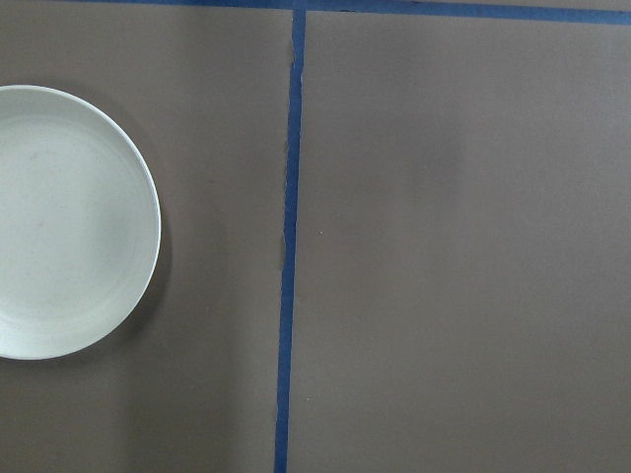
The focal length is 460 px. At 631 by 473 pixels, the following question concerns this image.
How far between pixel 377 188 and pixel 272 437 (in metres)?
0.216

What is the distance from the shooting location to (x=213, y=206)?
0.360 m

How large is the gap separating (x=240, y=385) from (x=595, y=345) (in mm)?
285

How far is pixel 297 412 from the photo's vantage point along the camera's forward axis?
14.45 inches

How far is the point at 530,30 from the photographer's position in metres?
0.346

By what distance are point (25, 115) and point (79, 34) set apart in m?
0.075

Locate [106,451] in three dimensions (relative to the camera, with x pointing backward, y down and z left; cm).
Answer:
(-37.0, 17.7, 17.1)

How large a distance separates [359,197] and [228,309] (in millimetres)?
137

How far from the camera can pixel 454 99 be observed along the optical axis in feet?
1.151

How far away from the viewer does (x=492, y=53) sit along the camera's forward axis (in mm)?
348

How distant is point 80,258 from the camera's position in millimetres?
359

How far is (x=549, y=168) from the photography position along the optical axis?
0.353 m

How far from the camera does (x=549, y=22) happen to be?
0.346 m

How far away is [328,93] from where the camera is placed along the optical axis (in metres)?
0.352

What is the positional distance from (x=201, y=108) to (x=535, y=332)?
317 millimetres

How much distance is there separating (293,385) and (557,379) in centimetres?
21.2

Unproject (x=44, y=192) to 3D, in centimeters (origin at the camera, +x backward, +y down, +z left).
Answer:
(-35.6, -3.3, 21.3)

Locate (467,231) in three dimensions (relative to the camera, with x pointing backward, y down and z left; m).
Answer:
(-0.357, -0.003, -0.118)
